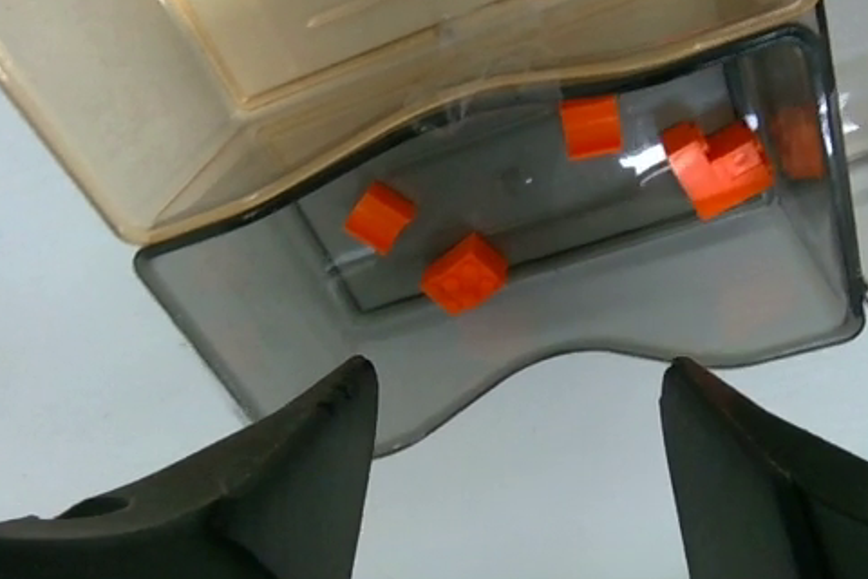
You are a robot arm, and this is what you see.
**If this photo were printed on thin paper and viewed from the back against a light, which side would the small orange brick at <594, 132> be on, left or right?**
Left.

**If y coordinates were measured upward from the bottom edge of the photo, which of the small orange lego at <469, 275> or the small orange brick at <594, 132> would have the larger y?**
The small orange brick.

